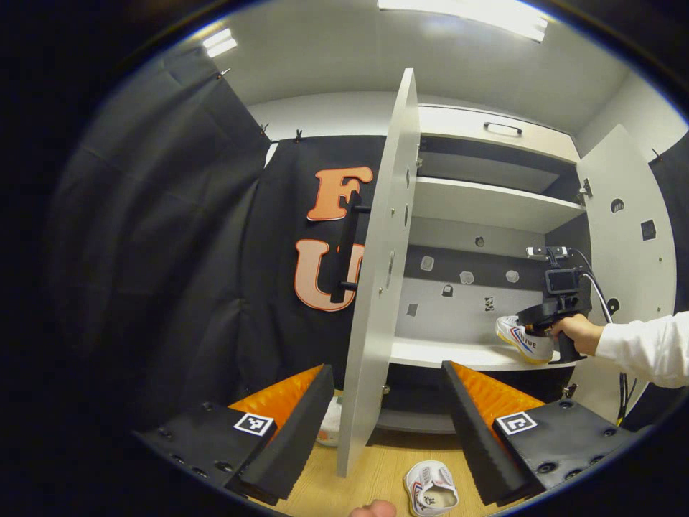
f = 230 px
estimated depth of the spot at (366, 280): 195 millimetres.
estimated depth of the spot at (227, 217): 837 millimetres.
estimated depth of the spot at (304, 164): 1104 millimetres.
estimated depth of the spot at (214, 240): 782 millimetres.
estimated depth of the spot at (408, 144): 301 millimetres.
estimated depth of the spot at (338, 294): 243 millimetres.
